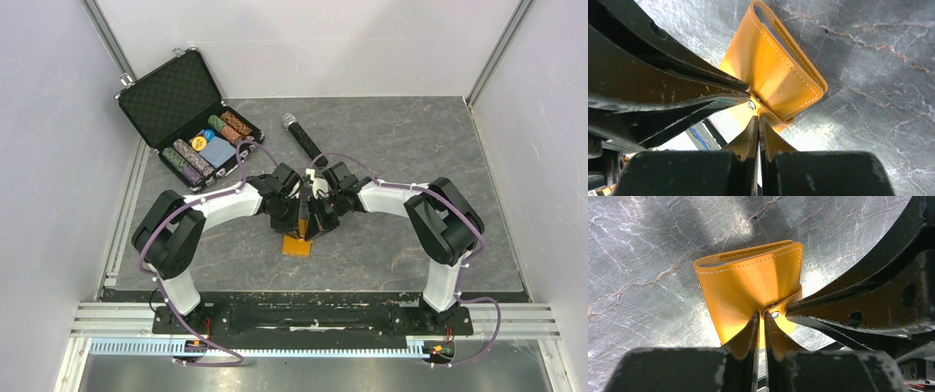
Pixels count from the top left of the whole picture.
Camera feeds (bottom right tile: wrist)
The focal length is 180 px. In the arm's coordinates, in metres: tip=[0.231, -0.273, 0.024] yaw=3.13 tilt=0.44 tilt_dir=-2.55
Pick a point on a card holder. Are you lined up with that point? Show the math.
Card holder: at (751, 278)
Going straight down, the gripper lands at: (754, 303)
Error right in the picture: about -0.007 m
Error up in the picture: about 0.040 m
Picture right, in the arm's axes = (cos(yaw), sin(yaw)) = (cos(3.13), sin(3.13)) = (-1.000, 0.012)
Picture up, in the arm's axes = (-sin(yaw), cos(yaw)) = (-0.012, -1.000)
Move = error right * picture right + error up * picture up = -0.007 * (-1.000, 0.012) + 0.040 * (-0.012, -1.000) = (0.007, -0.040) m
Target = tip + move = (0.231, -0.273) + (0.007, -0.040) = (0.238, -0.313) m
Distance to move = sqrt(0.007^2 + (-0.040)^2) = 0.041 m
Lined up (within 0.02 m)? 0.041 >= 0.02, so no
